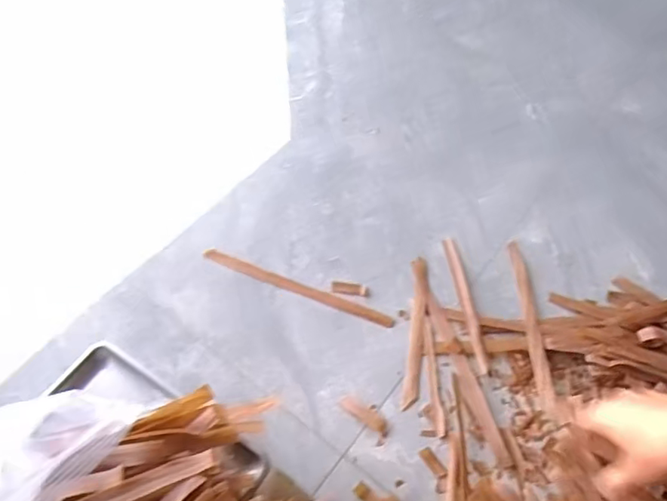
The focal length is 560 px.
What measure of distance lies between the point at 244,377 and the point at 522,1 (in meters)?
0.957

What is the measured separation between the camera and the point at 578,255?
0.828 meters

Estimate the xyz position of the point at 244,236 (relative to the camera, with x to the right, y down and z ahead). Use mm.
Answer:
(-135, -21, 843)

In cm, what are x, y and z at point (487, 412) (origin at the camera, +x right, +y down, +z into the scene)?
(19.0, 19.9, 68.9)

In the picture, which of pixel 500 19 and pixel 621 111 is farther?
pixel 500 19

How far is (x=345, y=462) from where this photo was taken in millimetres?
659

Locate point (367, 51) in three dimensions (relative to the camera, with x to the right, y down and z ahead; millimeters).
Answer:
(67, -387, 1091)

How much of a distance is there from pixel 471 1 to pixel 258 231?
720mm

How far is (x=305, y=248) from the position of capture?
82.6 centimetres

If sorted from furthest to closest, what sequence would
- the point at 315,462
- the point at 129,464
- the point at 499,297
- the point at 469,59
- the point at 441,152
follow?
1. the point at 469,59
2. the point at 441,152
3. the point at 499,297
4. the point at 315,462
5. the point at 129,464

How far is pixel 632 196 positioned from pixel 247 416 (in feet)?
2.267

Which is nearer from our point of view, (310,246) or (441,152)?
(310,246)

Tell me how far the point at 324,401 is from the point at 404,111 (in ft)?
1.798

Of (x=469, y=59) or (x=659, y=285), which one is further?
(x=469, y=59)

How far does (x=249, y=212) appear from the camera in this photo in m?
0.867

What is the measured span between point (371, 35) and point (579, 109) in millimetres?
422

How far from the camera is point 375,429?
0.681m

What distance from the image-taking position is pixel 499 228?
2.789 ft

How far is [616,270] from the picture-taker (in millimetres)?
814

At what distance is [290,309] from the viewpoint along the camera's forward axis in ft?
2.554

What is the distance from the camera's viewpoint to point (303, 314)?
771 mm

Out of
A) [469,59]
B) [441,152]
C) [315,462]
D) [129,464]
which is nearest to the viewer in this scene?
[129,464]

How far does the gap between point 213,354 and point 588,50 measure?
914 millimetres
